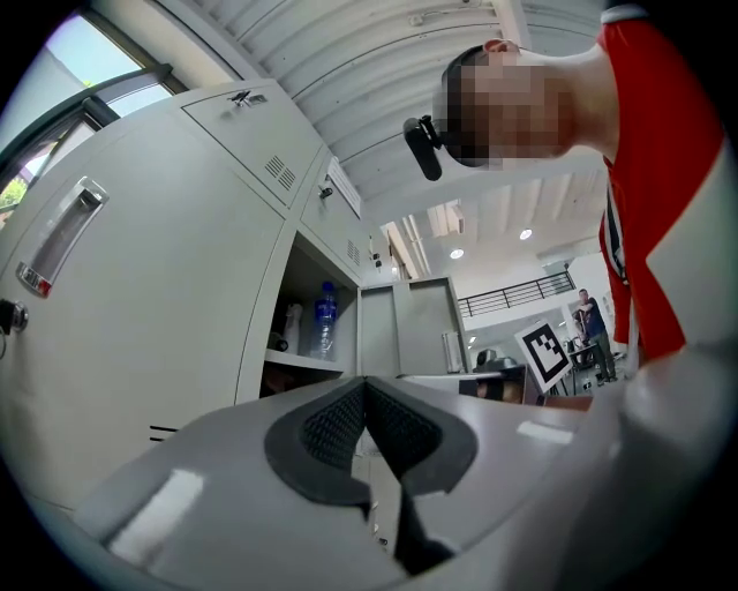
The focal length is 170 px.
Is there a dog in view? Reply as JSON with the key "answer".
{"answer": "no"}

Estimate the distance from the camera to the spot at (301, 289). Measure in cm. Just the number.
51.2

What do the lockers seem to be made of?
The lockers seem to be made of painted metal.

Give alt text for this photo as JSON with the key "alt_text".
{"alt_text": "Fisheye view from a gripper facing grey lockers, with a bottle on a shelf and a person in a red and white top at the right."}

